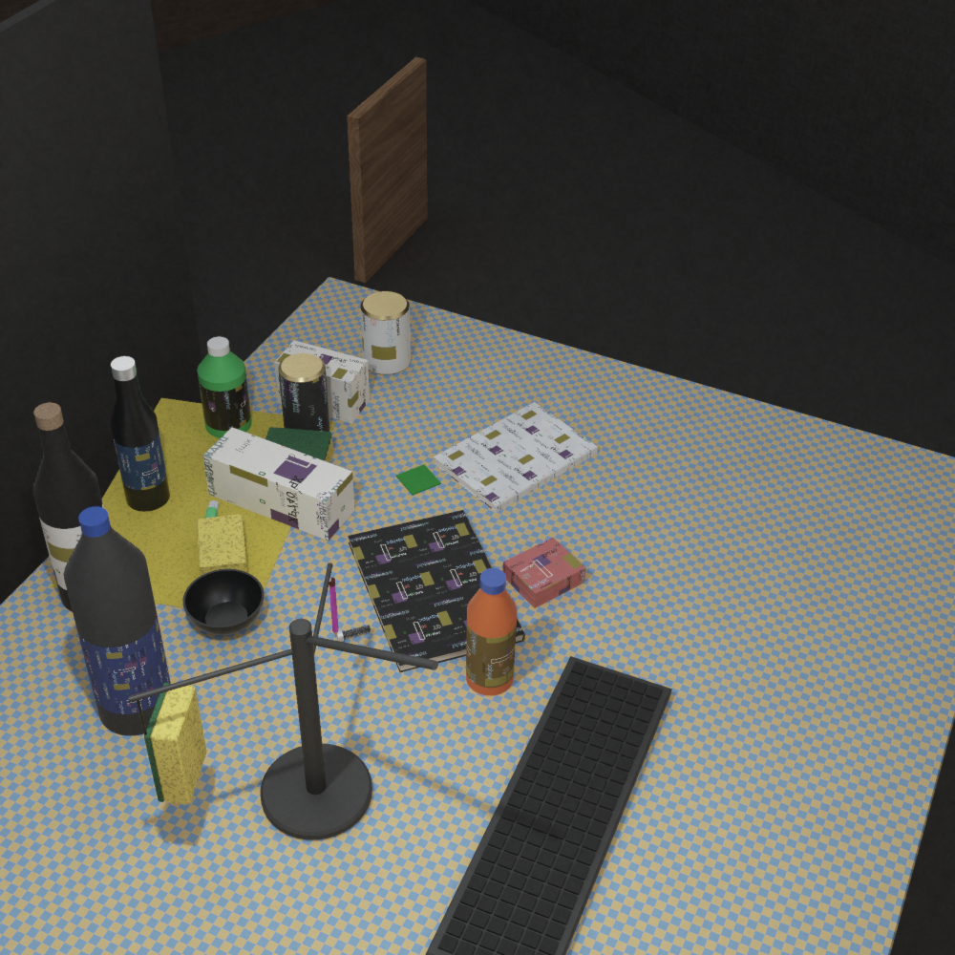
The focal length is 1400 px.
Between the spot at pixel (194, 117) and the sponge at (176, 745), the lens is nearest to the sponge at (176, 745).
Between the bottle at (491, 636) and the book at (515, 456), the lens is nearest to the bottle.
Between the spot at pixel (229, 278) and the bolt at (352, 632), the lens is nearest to the bolt at (352, 632).
